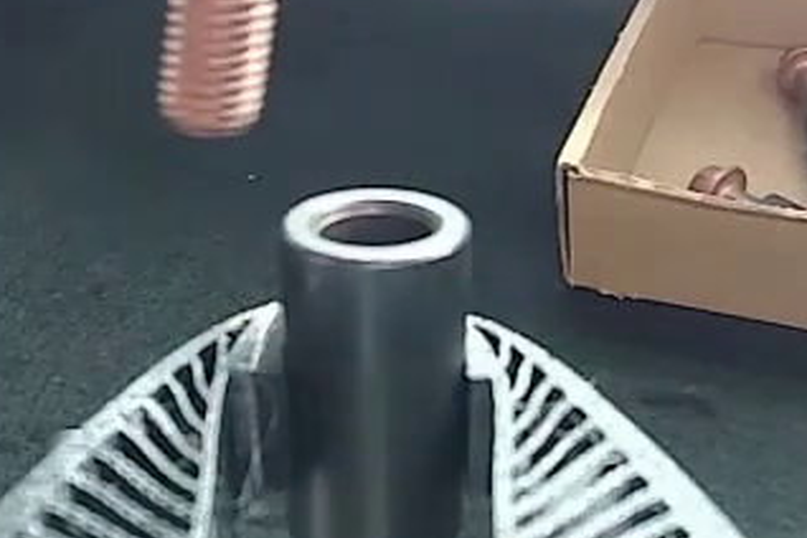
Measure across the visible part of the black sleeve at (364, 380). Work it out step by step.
True size: about 1.9 cm
Endpoints: (285, 380), (465, 380)
Size in pixels = 465 - 285 = 180 px
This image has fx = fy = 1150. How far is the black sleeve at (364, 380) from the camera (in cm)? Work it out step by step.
Distance = focal length * true size / size in pixels = 1150 * 1.9 / 180 = 12.1 cm
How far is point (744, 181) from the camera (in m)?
0.339
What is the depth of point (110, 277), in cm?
36.1
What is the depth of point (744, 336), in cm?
31.0
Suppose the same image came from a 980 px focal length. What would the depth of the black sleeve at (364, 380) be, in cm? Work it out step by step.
Distance = focal length * true size / size in pixels = 980 * 1.9 / 180 = 10.3 cm
